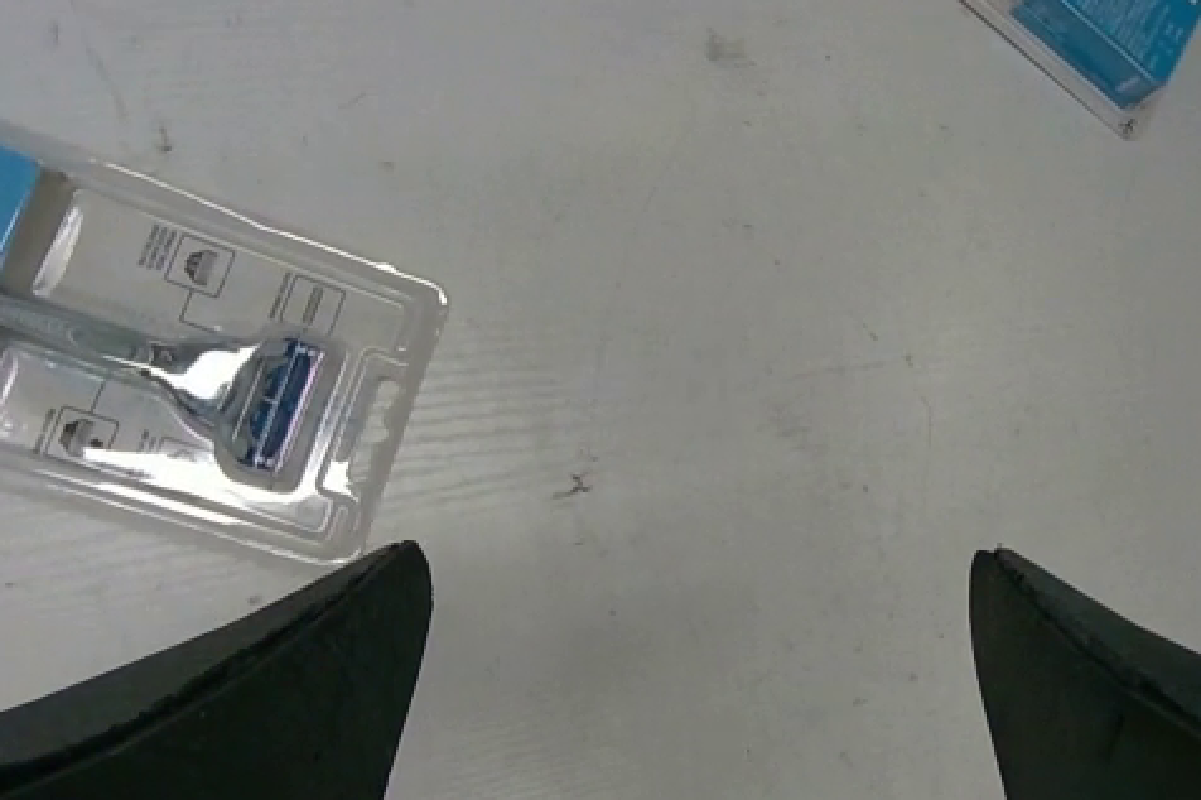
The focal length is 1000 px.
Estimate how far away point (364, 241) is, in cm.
32.5
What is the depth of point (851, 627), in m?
0.371
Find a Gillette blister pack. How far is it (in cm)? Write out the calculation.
Position in the image: (155, 352)
Opposite edges: (85, 499), (194, 197)
Apparent span = √((194 − 85)² + (499 − 197)²) = 321 px
Physical span ≈ 9.8 cm
Distance = focal length × physical span ÷ apparent span = 1000 × 9.8 ÷ 321 = 30.5 cm
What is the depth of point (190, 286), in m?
0.306
